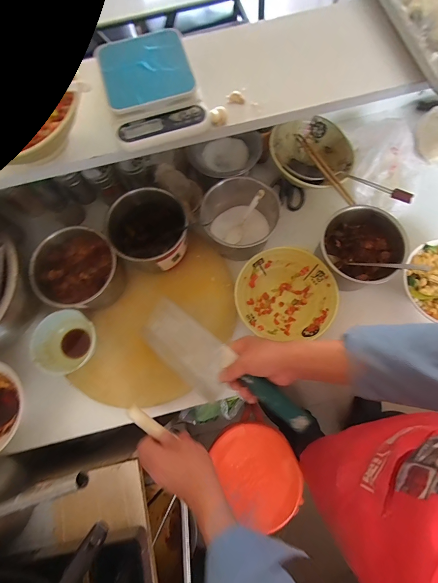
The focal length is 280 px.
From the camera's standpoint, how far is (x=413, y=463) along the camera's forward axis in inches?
14.61

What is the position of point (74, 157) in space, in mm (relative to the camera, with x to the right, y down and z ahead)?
(-212, -196, 406)

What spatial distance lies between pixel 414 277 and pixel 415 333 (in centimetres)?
27.2

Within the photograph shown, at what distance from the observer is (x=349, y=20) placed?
446 millimetres

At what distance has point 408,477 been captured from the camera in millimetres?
363

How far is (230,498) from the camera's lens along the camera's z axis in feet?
2.494

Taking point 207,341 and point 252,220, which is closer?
point 207,341

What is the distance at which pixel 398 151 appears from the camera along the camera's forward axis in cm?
64.4

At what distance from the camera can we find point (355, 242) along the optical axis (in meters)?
0.561

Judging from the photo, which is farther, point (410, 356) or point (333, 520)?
point (333, 520)

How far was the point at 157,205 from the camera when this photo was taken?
537 millimetres

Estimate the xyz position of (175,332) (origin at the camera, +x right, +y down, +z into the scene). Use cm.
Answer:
(-8.0, 7.6, 51.7)

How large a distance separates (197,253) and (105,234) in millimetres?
184

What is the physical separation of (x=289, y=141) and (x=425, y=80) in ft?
0.897

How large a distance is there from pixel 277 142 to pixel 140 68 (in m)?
0.321

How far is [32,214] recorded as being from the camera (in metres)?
0.639

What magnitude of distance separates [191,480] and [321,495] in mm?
309

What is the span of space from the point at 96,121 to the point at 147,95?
0.082 m

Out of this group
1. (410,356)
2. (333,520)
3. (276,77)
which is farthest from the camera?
(276,77)

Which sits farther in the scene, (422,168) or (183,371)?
(422,168)

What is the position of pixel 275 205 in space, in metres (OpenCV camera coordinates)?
(0.112, -0.171, 0.556)

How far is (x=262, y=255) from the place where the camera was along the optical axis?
56.1 centimetres

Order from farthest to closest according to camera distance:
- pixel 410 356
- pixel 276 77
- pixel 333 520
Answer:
1. pixel 276 77
2. pixel 333 520
3. pixel 410 356
